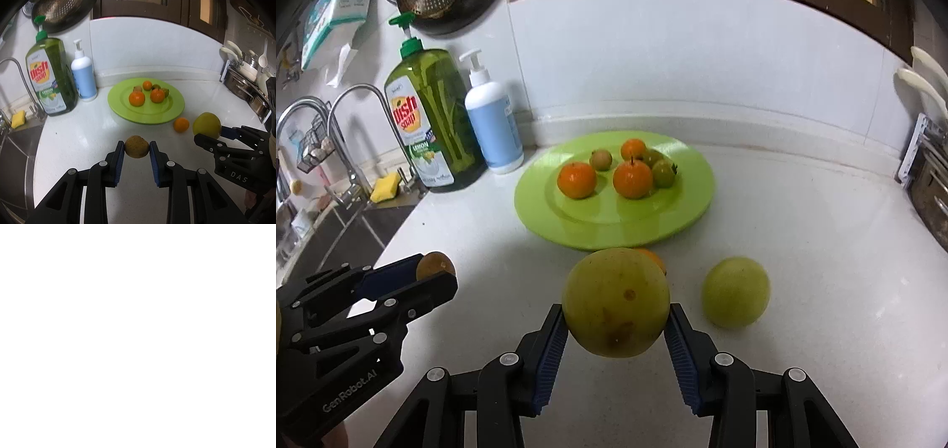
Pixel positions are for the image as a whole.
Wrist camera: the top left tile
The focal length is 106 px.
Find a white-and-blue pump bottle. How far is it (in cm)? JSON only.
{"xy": [84, 76], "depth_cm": 23.8}
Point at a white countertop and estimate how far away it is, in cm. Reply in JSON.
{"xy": [86, 137], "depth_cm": 21.2}
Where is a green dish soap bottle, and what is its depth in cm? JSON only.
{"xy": [52, 77], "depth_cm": 17.7}
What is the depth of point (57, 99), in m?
0.22
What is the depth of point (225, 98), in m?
0.37
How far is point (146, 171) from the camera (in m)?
0.17
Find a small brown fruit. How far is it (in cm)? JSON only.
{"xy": [137, 149], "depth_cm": 10.8}
